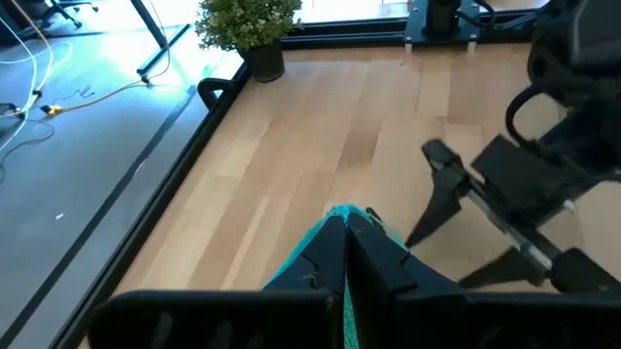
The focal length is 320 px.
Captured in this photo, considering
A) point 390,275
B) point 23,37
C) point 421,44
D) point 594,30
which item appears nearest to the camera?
point 390,275

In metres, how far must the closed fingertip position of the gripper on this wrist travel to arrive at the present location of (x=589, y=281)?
0.21

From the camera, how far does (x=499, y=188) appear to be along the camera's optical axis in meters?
0.25

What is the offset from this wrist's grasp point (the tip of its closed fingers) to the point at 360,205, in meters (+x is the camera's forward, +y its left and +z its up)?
(0.292, -0.050, -0.015)

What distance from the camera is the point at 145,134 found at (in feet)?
7.11

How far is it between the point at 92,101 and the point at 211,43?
8.812 feet

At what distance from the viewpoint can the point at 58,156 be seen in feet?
7.24

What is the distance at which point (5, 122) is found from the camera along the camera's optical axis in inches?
103.93

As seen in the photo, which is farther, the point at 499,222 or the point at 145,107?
the point at 145,107

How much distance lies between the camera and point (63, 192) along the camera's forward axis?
1.96 m

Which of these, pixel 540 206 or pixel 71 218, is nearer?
pixel 540 206

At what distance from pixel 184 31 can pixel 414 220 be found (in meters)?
3.36

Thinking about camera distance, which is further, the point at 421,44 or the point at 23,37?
the point at 23,37

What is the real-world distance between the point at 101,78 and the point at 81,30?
143.3 centimetres

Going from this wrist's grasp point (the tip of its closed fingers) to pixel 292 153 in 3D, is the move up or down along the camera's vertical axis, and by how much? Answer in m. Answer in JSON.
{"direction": "up", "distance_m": 0.056}

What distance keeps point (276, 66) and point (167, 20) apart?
331.4 centimetres

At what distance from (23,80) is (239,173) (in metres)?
3.92

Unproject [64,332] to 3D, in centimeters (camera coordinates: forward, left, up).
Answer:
(36.1, 28.9, -17.9)

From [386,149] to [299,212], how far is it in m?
0.15

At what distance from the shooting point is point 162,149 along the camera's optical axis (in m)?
2.02

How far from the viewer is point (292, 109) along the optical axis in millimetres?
552

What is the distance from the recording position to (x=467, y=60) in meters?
0.54

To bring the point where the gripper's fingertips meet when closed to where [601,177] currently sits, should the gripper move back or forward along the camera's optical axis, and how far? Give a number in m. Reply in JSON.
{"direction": "forward", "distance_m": 0.097}

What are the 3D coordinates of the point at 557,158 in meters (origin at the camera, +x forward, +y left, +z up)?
(0.214, -0.168, 0.013)

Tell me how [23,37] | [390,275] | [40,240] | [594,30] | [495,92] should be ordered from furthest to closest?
[23,37], [40,240], [495,92], [594,30], [390,275]

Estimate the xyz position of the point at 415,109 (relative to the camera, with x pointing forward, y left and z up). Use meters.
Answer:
(0.489, -0.160, 0.108)

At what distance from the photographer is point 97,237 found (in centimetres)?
168.0
